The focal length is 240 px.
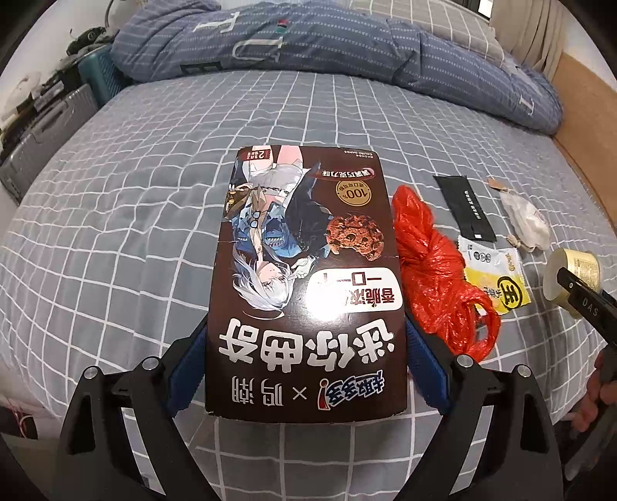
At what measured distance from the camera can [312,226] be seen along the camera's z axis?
11.3cm

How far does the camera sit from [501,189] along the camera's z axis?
0.930ft

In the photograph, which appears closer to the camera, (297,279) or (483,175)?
(297,279)

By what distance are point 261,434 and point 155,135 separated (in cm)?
46.4

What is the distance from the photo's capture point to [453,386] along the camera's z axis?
0.059 metres

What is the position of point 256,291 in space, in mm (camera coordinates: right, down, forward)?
(-22, 17, 100)

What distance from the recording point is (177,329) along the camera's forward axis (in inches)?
6.16

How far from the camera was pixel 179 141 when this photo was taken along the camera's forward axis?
0.310 metres

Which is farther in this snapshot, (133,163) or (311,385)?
(133,163)

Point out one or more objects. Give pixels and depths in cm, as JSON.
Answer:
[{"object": "yellow-and-white snack wrapper", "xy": [493, 277], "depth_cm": 20.0}, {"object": "brown cookie box", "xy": [305, 284], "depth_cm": 10.2}, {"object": "crumpled red plastic bag", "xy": [432, 269], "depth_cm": 15.1}, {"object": "flat black sachet", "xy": [464, 205], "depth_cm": 25.4}, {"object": "grey checked bedsheet", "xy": [115, 231], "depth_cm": 20.8}]

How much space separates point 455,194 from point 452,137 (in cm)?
23.2

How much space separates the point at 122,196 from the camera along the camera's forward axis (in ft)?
0.781

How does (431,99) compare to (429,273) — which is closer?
(429,273)

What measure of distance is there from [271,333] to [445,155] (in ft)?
1.311

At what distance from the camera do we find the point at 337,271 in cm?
10.4

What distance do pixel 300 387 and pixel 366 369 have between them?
2.8 centimetres

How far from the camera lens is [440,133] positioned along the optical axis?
387 mm

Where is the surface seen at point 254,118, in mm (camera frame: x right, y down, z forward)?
(-88, -231, 352)
